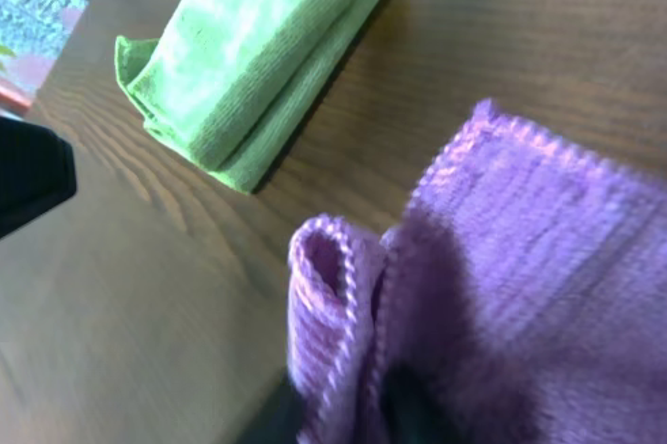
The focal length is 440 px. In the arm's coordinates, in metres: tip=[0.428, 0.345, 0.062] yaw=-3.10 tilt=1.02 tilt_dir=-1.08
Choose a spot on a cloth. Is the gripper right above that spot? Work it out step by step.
Cloth: at (223, 82)
Going straight down, the gripper lands at: (460, 415)
Offset right in the image: about -0.100 m
Offset up in the image: about 0.171 m
Image right, in the arm's axes = (cos(yaw), sin(yaw)) = (cos(-3.10), sin(-3.10)) = (-0.999, -0.042)
Image up, in the arm's axes = (-sin(yaw), cos(yaw)) = (0.042, -0.999)
Move = offset right * image right + offset up * image up = -0.100 * (-0.999, -0.042) + 0.171 * (0.042, -0.999) = (0.107, -0.167) m
Target = tip + move = (0.428, 0.345) + (0.107, -0.167) = (0.535, 0.178) m
Distance to move = sqrt(0.107^2 + (-0.167)^2) = 0.198 m
Lined up (within 0.02 m)? 0.198 >= 0.02, so no
